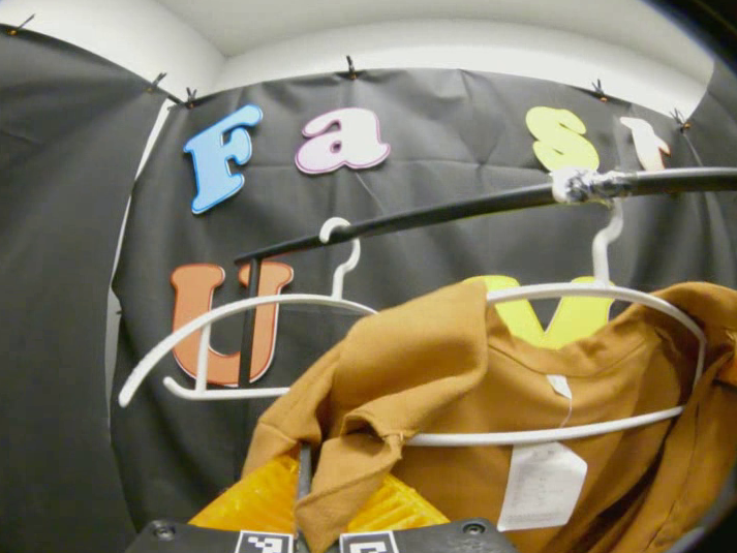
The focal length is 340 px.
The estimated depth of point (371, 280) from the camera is 628 millimetres.
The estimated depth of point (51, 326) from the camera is 453 millimetres.
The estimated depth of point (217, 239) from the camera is 712 millimetres.
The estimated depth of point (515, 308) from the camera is 552 millimetres.
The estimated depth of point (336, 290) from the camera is 314 millimetres.
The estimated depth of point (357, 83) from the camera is 784 millimetres.
